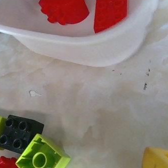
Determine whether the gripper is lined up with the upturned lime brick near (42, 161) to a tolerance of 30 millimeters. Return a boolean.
False
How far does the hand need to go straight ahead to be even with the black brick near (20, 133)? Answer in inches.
Counting only the direction the gripper points, the black brick near (20, 133) is ahead of the jaw tips by 2.9 inches.
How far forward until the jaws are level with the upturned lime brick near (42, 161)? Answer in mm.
Projected onto the approach axis, the distance from the fingertips to the upturned lime brick near (42, 161) comes to 51 millimeters.
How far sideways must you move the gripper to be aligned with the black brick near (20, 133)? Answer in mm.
Measured sideways from the fingers, the position of the black brick near (20, 133) is 41 millimeters to the left.
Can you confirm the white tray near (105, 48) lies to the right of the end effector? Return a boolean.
True
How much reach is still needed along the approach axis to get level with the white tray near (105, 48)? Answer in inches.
Moving straight along its axis, the tool tip reaches the level of the white tray near (105, 48) after 3.8 inches.
